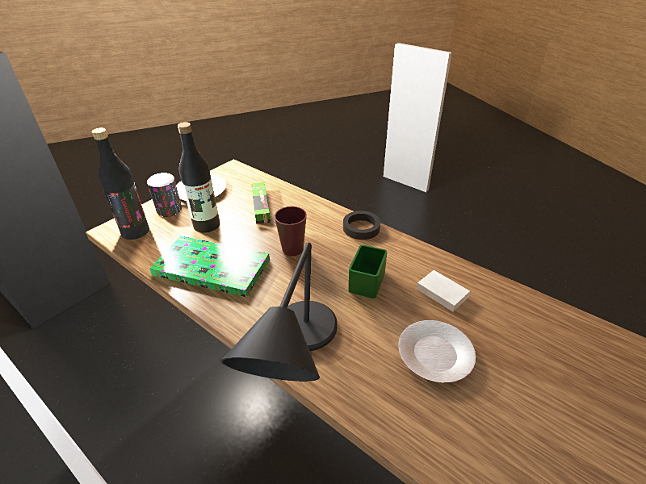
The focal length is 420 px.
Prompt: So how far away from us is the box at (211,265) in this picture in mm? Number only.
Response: 1040

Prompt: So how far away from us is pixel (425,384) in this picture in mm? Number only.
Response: 805

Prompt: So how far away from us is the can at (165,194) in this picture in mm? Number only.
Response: 1196

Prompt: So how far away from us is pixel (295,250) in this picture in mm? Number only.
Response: 1088

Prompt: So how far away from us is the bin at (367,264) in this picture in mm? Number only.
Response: 1052

